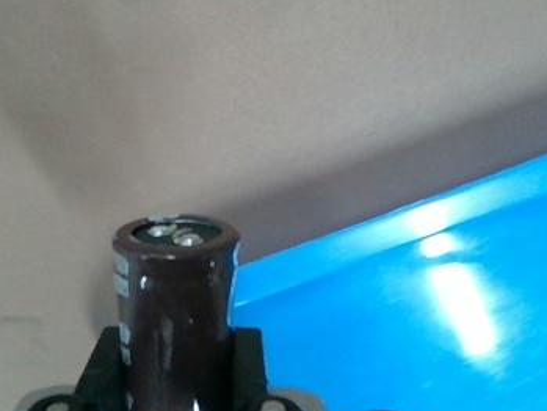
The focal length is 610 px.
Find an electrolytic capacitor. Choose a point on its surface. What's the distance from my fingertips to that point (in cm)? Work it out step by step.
Where the fingertips would meet: at (180, 385), depth ≈ 16.4 cm
Electrolytic capacitor: at (176, 353), depth ≈ 13.4 cm
Forward = object depth − fingertip depth = 13.4 − 16.4 = -3.0 cm
Right of the fingertips ≈ 0.1 cm
Down from the fingertips ≈ -1.9 cm
Distance = √(forward² + right² + down²) = √((-3.0)² + 0.1² + (-1.9)²) = 3.6 cm
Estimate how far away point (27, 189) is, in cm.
24.3
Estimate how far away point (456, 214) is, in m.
0.212
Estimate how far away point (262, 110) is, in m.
0.235
